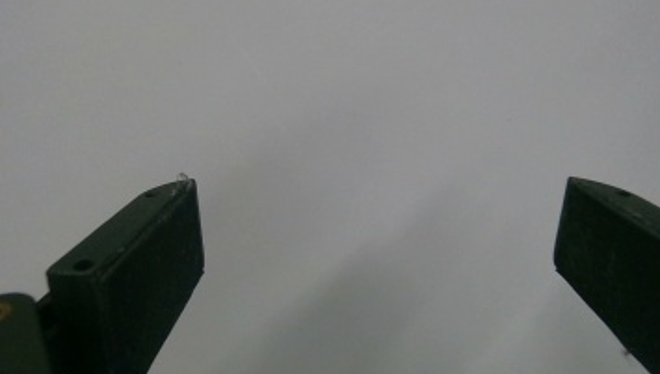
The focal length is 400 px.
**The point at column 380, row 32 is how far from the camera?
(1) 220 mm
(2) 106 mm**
1

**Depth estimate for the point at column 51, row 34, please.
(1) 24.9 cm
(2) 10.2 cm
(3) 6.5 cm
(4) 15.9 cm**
1

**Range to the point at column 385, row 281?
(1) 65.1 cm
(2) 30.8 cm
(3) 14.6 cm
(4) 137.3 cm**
3

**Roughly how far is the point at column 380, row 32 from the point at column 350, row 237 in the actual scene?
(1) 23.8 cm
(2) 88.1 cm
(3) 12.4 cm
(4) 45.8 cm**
3

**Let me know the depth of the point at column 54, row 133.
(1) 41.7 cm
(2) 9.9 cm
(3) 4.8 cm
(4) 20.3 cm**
4

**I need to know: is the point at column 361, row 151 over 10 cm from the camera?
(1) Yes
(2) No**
1

